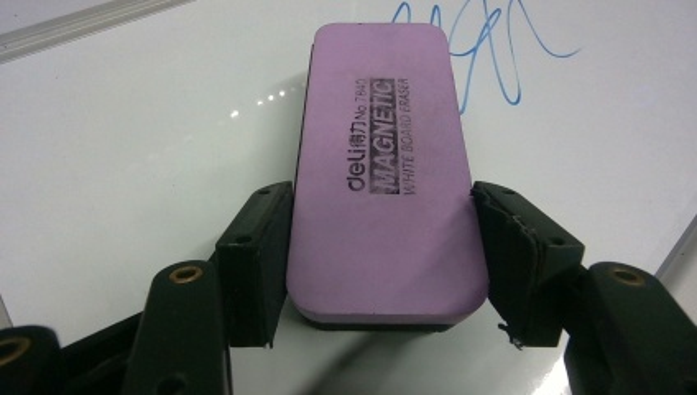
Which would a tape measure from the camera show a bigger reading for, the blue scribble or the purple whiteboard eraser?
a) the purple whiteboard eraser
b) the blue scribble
b
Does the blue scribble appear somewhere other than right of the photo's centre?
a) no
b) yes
a
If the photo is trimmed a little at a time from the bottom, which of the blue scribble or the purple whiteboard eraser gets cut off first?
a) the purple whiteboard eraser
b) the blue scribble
a
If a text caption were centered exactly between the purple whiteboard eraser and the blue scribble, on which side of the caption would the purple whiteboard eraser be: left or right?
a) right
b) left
b
